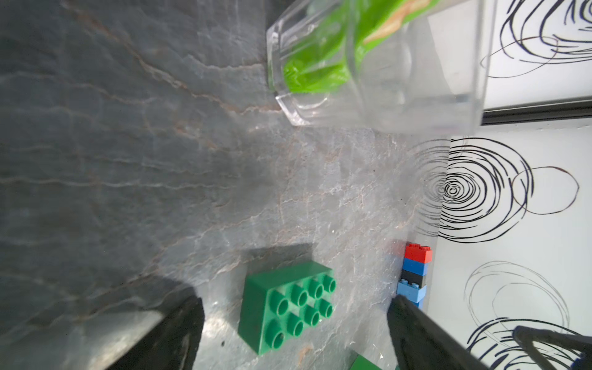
I want to know the distance between the gripper fingertips and the top orange brick at (418, 252). A rough figure will do. Answer in a sentence.
I'd put it at 334 mm.
I want to know the distance between the gripper fingertips and the green square brick at (286, 294). A rough figure will do. Answer in a sentence.
I'd put it at 20 mm.
